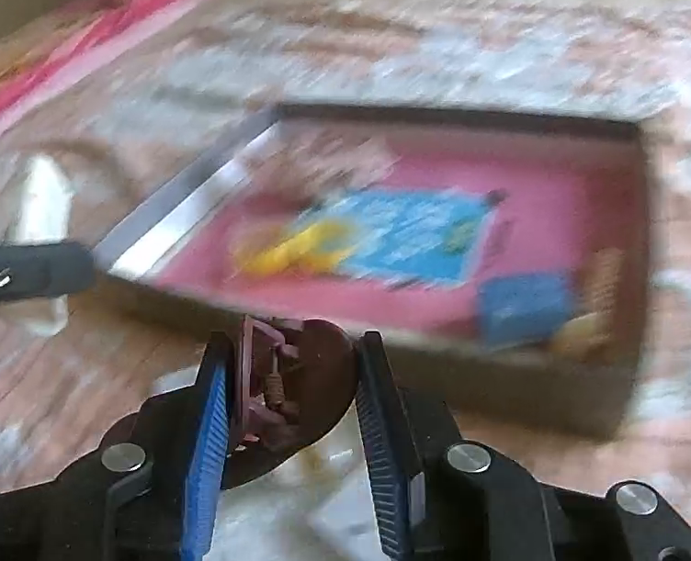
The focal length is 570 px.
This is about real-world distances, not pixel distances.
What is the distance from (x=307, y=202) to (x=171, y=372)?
0.490 feet

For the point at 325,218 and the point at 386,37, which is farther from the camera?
the point at 386,37

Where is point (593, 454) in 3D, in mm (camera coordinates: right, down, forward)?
(105, 75, 215)

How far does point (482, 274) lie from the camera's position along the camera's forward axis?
0.304 m

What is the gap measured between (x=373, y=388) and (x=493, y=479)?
3.2 centimetres

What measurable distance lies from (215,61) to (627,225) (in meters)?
0.559

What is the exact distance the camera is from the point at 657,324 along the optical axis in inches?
10.07

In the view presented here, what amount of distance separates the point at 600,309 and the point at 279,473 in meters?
0.163

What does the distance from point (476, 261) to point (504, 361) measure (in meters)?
0.109

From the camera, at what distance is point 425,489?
77 millimetres

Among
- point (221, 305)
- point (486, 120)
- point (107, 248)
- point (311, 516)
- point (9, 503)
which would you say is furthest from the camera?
point (486, 120)

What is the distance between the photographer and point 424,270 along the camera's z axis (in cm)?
31.5

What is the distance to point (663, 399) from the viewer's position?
0.223 meters

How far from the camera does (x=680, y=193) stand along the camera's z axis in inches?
12.75

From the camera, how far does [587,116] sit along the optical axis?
1.168ft

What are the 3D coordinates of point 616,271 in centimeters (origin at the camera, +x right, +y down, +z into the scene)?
(14.0, -0.1, 26.8)

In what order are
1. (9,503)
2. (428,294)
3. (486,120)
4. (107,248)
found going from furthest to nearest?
(486,120)
(107,248)
(428,294)
(9,503)

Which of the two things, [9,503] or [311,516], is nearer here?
[9,503]

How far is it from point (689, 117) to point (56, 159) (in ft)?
1.989

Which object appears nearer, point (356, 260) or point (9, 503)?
point (9, 503)

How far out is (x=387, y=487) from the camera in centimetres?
8.2

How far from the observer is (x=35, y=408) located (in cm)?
27.8

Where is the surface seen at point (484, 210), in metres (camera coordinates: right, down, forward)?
(0.088, -0.042, 0.346)
